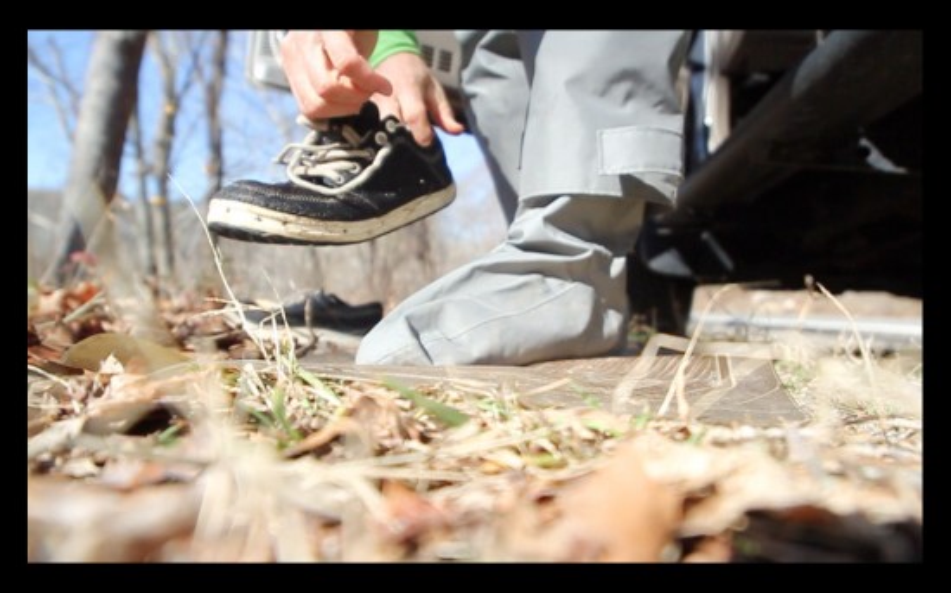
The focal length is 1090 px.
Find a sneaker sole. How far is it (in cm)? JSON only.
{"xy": [313, 227], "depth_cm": 130.4}
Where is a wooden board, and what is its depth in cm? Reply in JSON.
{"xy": [611, 384], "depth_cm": 109.0}
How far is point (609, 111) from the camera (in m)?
1.273
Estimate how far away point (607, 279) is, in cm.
133.3
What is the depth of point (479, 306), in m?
1.226
